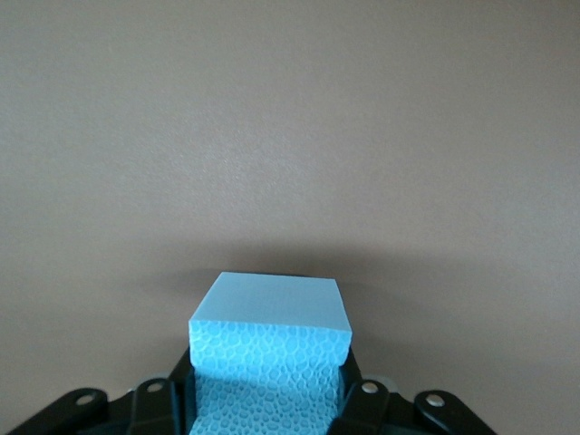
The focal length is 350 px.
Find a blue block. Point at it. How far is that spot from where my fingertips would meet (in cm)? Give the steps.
Where the fingertips would meet: pixel (270, 354), depth: about 16.4 cm
Blue block: pixel (270, 335), depth: about 12.1 cm
Ahead = object depth - fingertip depth = 12.1 - 16.4 = -4.3 cm
Right of the fingertips: about 0.3 cm
Down from the fingertips: about -2.3 cm
Straight-line distance = sqrt(ahead^2 + right^2 + down^2) = sqrt((-4.3)^2 + 0.3^2 + (-2.3)^2) = 4.9 cm
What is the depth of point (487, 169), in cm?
19.9
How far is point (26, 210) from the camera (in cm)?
19.0
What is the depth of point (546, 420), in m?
0.21
